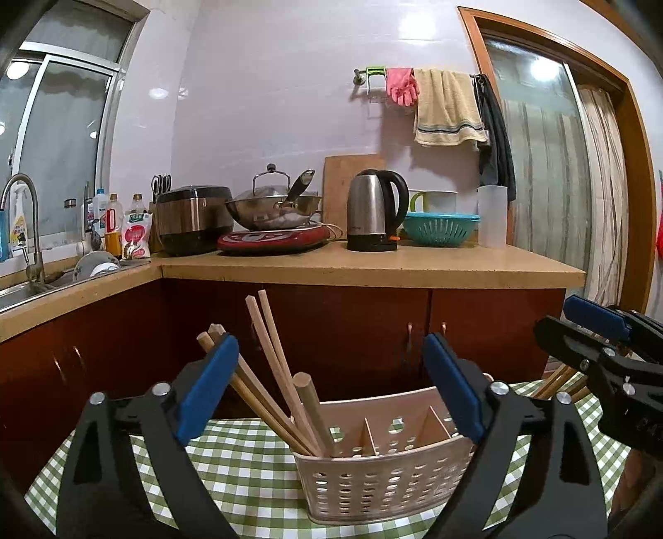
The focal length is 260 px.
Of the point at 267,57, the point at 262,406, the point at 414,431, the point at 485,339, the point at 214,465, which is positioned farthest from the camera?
the point at 267,57

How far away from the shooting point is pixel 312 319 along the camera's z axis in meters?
0.557

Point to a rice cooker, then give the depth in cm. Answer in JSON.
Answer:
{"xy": [190, 219], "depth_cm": 74.2}

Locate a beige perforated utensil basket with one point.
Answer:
(372, 490)

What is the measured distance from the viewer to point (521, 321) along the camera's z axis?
451 millimetres

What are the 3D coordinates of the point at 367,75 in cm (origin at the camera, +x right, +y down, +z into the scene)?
(15.1, -81.4, 85.3)

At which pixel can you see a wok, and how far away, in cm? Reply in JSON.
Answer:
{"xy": [273, 207], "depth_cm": 71.6}

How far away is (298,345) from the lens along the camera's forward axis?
580mm

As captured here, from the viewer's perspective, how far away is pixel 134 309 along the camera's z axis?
1.755ft

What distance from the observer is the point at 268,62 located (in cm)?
98.0

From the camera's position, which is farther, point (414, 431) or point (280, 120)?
point (280, 120)

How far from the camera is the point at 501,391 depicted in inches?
2.48

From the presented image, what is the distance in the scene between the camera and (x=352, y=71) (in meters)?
0.917

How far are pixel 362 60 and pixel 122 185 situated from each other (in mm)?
1306

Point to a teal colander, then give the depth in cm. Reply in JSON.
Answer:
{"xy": [439, 228], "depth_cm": 73.0}

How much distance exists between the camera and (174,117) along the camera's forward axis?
1157mm

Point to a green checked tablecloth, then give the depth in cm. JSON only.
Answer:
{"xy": [232, 467], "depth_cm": 23.1}

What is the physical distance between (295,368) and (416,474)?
487 millimetres

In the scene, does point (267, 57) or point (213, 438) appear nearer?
point (213, 438)

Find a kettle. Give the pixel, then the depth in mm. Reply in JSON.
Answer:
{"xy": [372, 210], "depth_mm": 684}

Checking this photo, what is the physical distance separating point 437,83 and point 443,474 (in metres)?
1.158

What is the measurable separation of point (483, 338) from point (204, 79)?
1.780m

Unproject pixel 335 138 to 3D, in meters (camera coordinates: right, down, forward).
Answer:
(0.016, -0.558, 1.005)
